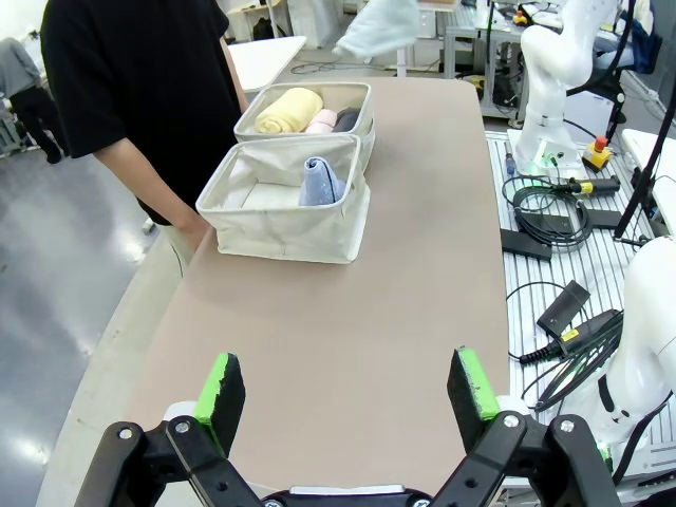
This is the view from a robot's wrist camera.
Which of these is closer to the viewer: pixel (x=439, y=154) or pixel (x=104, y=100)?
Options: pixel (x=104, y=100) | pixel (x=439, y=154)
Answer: pixel (x=104, y=100)
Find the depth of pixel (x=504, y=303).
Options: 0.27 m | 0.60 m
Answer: 0.60 m
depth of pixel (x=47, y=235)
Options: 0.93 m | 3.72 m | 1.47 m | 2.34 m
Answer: 2.34 m
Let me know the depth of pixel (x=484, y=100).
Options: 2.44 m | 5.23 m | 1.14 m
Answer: 2.44 m
